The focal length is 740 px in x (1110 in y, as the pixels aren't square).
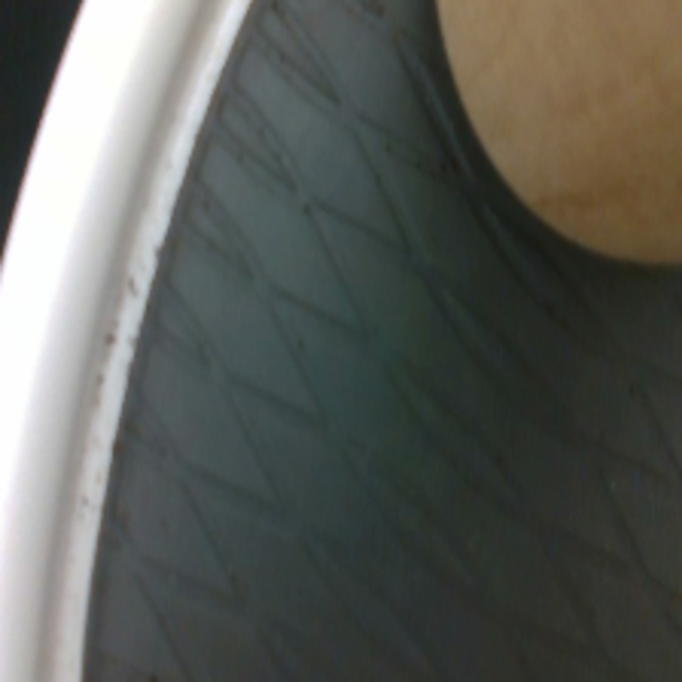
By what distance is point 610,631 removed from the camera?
108mm

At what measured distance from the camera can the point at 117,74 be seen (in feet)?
0.31

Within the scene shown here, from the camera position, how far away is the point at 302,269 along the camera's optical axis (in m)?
0.10

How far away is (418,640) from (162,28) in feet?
0.21

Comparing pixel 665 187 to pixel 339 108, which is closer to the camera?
pixel 665 187

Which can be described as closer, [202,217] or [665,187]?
[665,187]

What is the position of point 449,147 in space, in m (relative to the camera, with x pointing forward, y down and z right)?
(0.106, -0.018, 0.014)

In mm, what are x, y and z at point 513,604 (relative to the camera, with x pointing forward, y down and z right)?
(107, 25, 23)

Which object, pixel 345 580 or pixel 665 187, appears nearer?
pixel 665 187

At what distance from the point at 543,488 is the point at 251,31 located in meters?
0.06

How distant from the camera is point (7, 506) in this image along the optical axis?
9.3 cm

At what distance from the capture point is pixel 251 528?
0.341 ft

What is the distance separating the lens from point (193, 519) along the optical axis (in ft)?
0.34

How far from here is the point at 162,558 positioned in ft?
0.34

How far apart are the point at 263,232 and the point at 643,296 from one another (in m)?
0.06

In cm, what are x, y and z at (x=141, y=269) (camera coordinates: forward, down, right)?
(10.0, -0.6, -2.8)

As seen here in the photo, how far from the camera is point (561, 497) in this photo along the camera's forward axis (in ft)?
0.35

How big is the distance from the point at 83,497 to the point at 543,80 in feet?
0.22

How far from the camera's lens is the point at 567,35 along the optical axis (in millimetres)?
63

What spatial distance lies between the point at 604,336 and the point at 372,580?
4.0 cm

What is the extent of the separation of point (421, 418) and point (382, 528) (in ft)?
0.04
